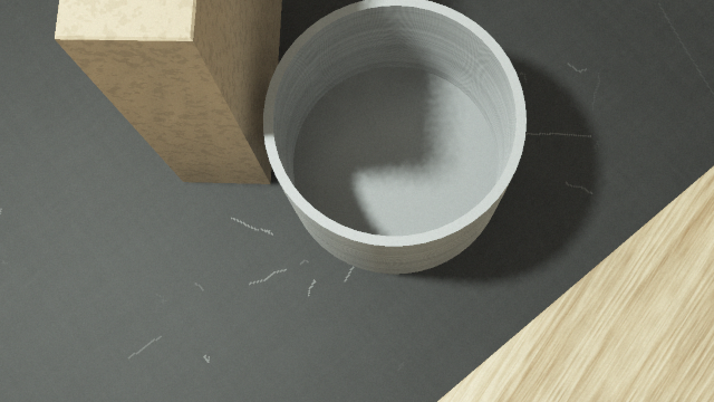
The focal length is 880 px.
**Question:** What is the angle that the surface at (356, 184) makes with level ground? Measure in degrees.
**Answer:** 0°

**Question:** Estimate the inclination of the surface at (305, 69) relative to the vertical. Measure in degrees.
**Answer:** 0°

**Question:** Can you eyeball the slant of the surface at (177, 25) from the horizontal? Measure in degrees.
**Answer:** 0°

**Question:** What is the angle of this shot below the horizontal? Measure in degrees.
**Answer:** 76°

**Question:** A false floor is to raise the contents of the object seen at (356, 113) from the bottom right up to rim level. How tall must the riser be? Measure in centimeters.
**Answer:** 6 cm

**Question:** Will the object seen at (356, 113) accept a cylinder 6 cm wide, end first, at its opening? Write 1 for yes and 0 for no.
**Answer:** 1

